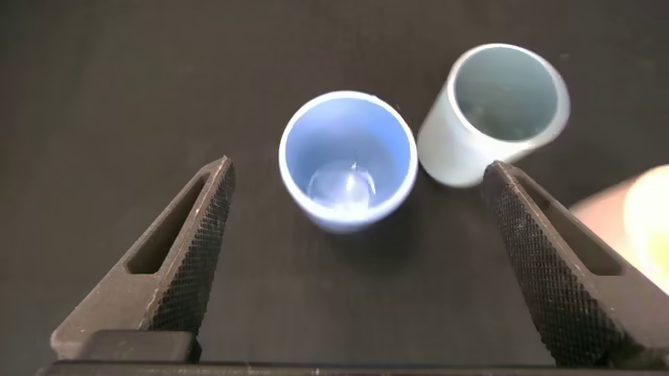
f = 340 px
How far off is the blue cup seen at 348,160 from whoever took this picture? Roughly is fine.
The blue cup seen at 348,160 appears at a camera distance of 11 inches.
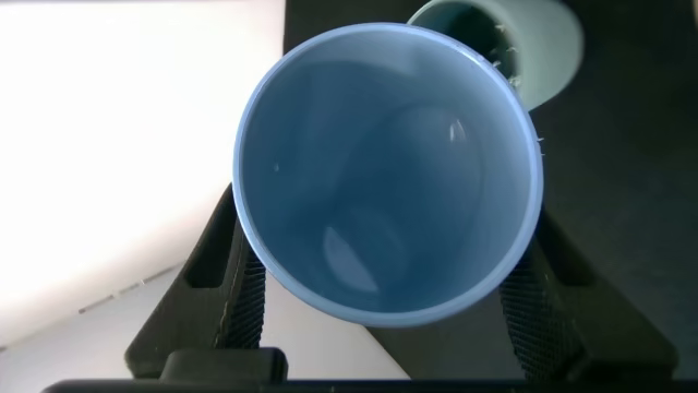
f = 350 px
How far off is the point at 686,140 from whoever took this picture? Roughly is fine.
The point at 686,140 appears at a camera distance of 8 inches.
